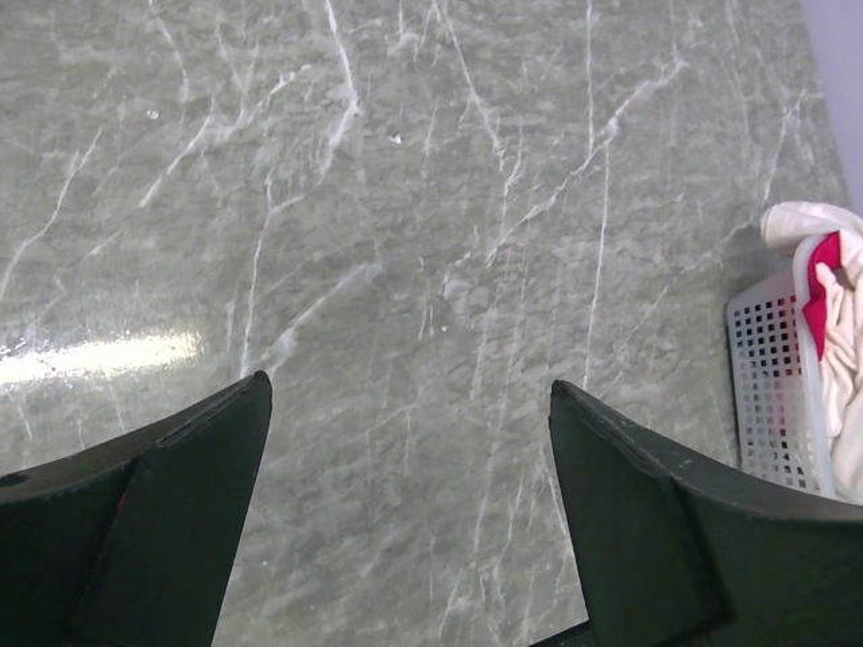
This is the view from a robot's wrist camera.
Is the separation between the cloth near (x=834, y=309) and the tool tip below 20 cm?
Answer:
No.
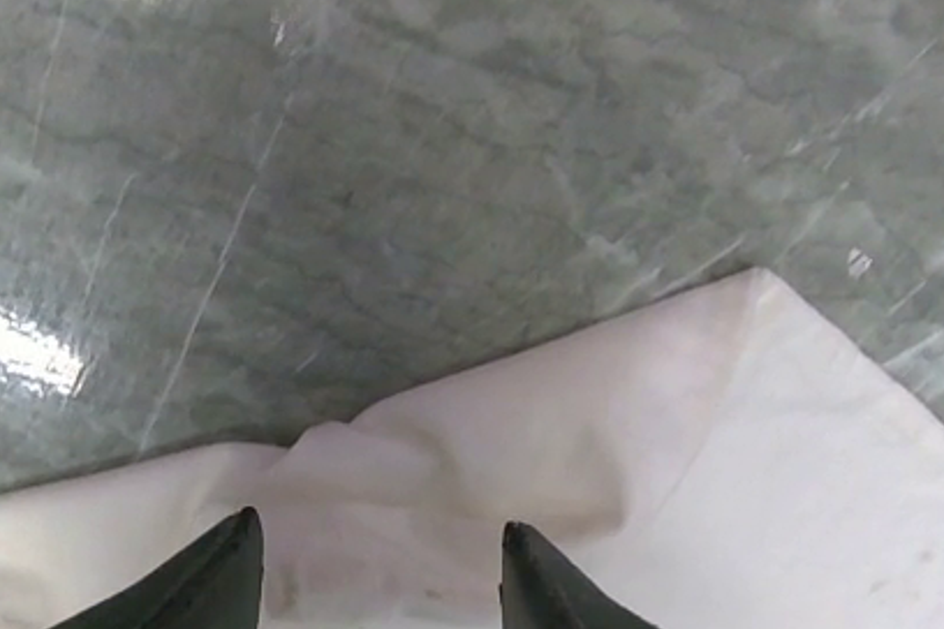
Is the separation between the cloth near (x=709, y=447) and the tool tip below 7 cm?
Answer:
No.
